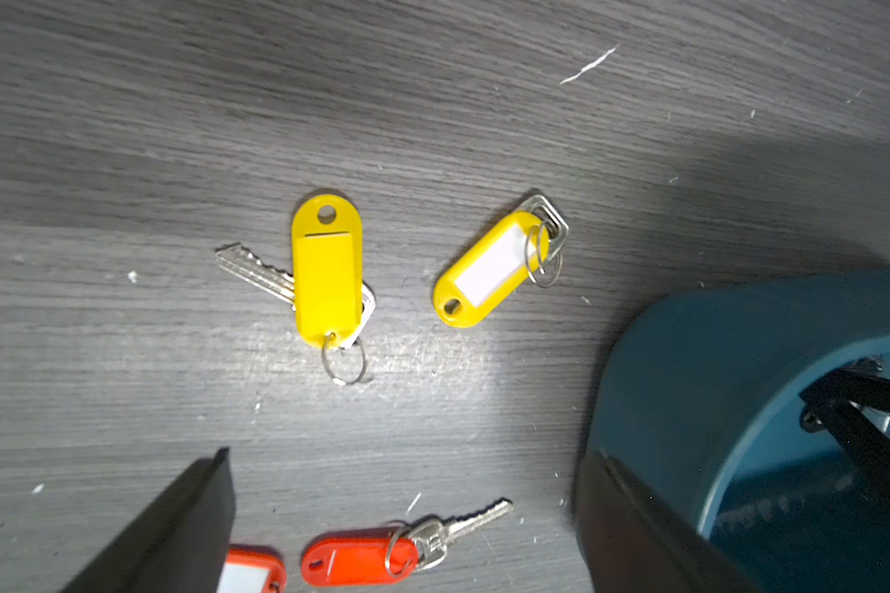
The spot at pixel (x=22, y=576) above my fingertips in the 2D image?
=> No.
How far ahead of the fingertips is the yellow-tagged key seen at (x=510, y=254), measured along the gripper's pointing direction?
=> I'd say 8.1 centimeters.
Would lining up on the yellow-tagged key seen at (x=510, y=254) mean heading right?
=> Yes
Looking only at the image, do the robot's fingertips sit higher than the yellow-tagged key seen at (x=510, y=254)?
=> No.
